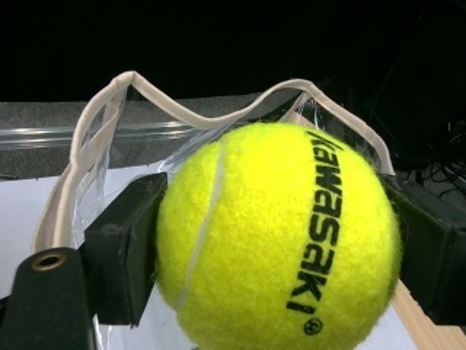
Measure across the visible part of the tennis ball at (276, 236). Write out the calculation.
Real span: about 5.9 cm
Opposite edges: (158, 236), (399, 236)
Span in pixels = 399 - 158 = 241 px
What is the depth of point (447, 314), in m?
0.072
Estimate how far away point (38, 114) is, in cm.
125.6
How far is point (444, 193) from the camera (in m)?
1.565
